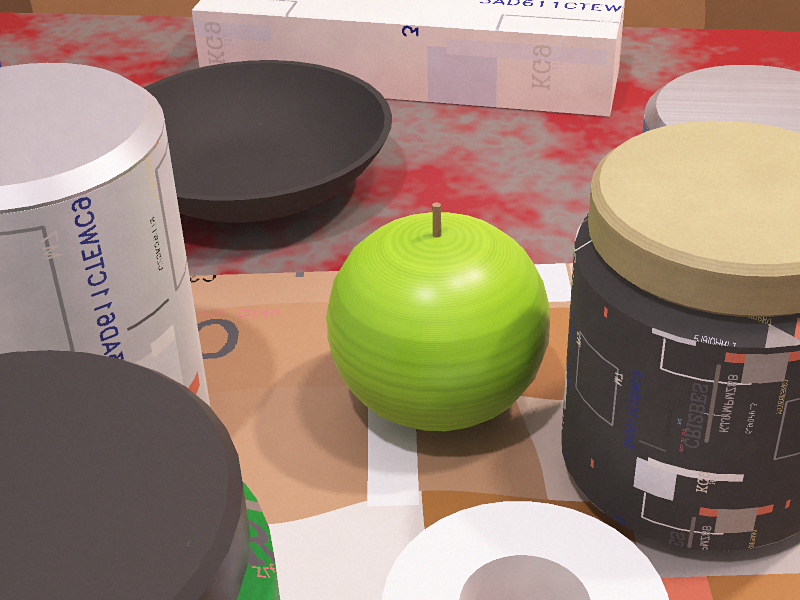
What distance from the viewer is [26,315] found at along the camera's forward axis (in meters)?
0.299

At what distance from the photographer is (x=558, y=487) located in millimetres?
352

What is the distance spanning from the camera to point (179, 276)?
0.330 meters

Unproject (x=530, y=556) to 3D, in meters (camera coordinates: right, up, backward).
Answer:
(0.033, -0.064, -0.307)

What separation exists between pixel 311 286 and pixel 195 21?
176 mm

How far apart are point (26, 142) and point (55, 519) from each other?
14.1cm

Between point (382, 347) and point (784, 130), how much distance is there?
0.122m

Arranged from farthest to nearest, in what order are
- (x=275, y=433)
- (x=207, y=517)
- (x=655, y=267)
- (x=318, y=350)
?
1. (x=318, y=350)
2. (x=275, y=433)
3. (x=655, y=267)
4. (x=207, y=517)

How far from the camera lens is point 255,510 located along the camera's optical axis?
8.23 inches

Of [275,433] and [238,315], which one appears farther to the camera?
[238,315]

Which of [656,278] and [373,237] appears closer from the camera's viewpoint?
[656,278]

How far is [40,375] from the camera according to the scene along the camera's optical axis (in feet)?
0.690

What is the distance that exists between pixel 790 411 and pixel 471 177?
0.729 feet

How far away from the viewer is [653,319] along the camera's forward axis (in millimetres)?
290

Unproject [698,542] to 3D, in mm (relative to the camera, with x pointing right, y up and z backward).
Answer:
(79, -64, -322)

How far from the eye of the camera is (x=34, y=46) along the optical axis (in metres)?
0.608

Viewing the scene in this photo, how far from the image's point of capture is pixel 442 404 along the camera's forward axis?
0.342 metres
